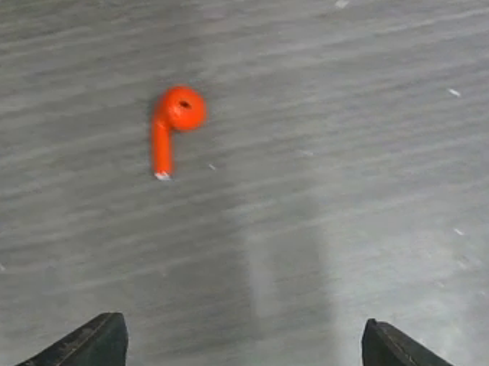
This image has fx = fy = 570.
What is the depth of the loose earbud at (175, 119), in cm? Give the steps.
Actual size ≈ 2.7 cm
Opposite edges: (153, 155), (194, 89)
Apparent size = √((194 - 153)² + (155 - 89)²) = 78 px
Depth = focal length × actual size / apparent size = 570 × 2.7 / 78 = 19.7 cm
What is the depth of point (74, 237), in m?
0.204
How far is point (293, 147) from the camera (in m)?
0.208
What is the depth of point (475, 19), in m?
0.212
